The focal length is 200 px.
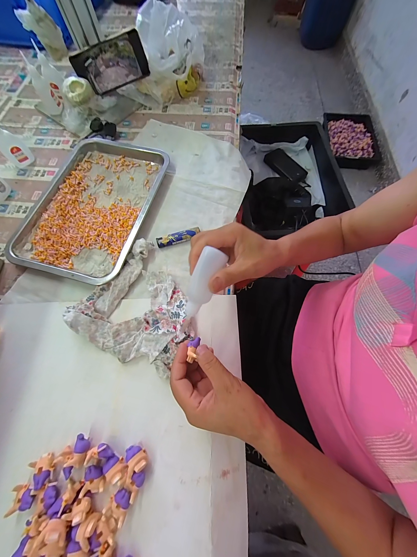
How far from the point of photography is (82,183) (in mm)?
424

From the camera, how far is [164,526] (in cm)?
23.4

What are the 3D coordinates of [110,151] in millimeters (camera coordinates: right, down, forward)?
(-218, -282, 454)

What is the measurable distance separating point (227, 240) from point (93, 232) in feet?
0.888

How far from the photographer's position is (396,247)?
0.729ft

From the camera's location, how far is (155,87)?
501mm

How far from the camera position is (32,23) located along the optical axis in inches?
13.83

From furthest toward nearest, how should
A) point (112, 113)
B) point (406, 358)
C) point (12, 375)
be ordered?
point (112, 113) > point (12, 375) > point (406, 358)

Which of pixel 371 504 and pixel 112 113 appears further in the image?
pixel 112 113

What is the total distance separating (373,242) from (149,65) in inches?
24.56

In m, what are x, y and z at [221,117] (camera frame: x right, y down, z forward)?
(0.031, -0.388, 0.494)

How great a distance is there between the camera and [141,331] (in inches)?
12.30

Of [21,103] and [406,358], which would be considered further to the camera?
[21,103]

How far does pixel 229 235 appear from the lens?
0.780ft

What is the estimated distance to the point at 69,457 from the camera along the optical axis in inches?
9.70

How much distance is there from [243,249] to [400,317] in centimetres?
16.8

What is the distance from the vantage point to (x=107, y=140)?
1.461ft

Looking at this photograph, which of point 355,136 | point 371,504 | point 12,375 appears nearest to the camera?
point 371,504

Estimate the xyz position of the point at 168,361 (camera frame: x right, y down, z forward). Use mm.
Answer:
(-57, 117, 288)

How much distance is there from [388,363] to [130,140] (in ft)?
1.990

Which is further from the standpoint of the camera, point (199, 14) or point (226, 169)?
point (199, 14)

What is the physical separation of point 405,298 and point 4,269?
1.879 feet

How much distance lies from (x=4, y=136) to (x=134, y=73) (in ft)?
1.093
